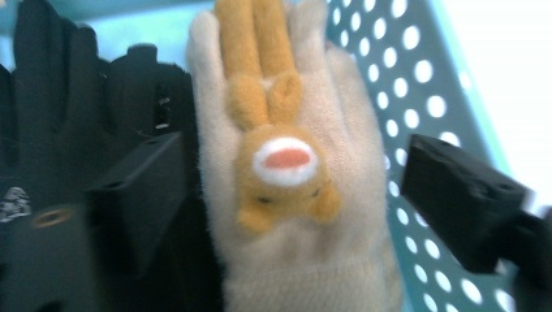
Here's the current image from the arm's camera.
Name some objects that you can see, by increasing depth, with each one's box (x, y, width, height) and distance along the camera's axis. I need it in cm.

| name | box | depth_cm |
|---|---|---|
| beige fuzzy glove | [186, 0, 216, 312] | 11.6 |
| black glove | [1, 0, 192, 209] | 14.1 |

